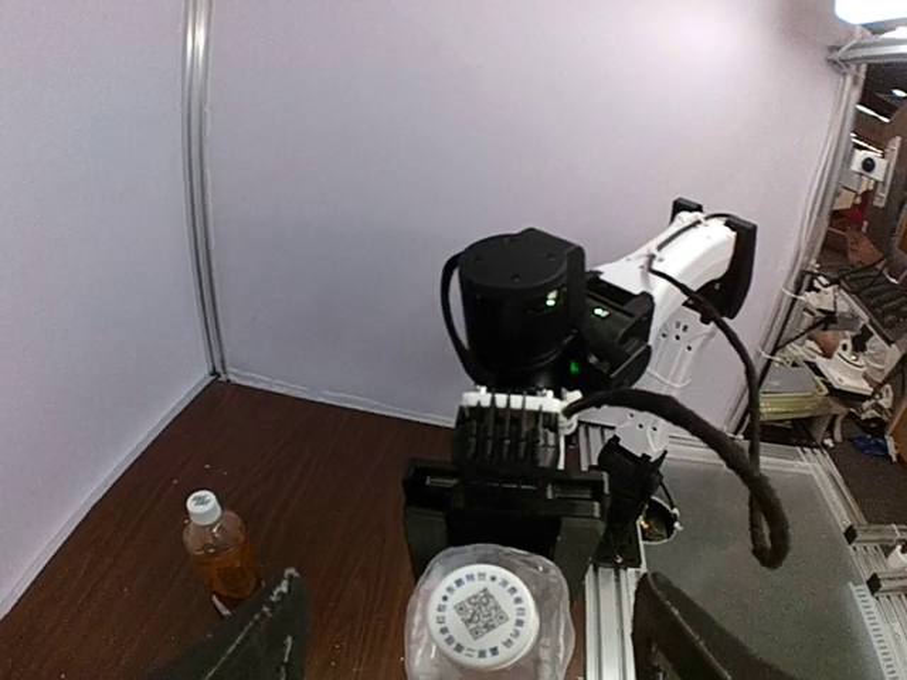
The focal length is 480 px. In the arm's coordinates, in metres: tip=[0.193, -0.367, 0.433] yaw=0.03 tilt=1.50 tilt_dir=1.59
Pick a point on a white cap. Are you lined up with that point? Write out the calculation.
White cap: pixel (203, 506)
Where the gripper would land if it went straight down: below the picture
Offset right in the picture ≈ -0.226 m
Offset up in the picture ≈ 0.207 m
Picture right, in the arm's axes = (cos(yaw), sin(yaw)) = (cos(0.03), sin(0.03)) = (1.000, 0.030)
Picture up, in the arm's axes = (-sin(yaw), cos(yaw)) = (-0.030, 1.000)
Move = offset right × picture right + offset up × picture up = -0.226 × (1.000, 0.030) + 0.207 × (-0.030, 1.000) = (-0.232, 0.200) m
Target = tip + move = (0.193, -0.367) + (-0.232, 0.200) = (-0.039, -0.167) m
Length of the move = √((-0.232)² + 0.200²) = 0.306 m
Lined up (within 0.02 m)? 0.306 ≥ 0.02, so no
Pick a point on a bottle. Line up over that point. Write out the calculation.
Bottle: pixel (216, 537)
Where the gripper would land if it went straight down: below the picture
Offset right in the picture ≈ -0.220 m
Offset up in the picture ≈ 0.200 m
Picture right, in the arm's axes = (cos(yaw), sin(yaw)) = (cos(0.03), sin(0.03)) = (1.000, 0.030)
Picture up, in the arm's axes = (-sin(yaw), cos(yaw)) = (-0.030, 1.000)
Move = offset right × picture right + offset up × picture up = -0.220 × (1.000, 0.030) + 0.200 × (-0.030, 1.000) = (-0.226, 0.193) m
Target = tip + move = (0.193, -0.367) + (-0.226, 0.193) = (-0.033, -0.174) m
Length of the move = √((-0.226)² + 0.193²) = 0.297 m
Already lined up (within 0.02 m)? 0.297 ≥ 0.02, so no
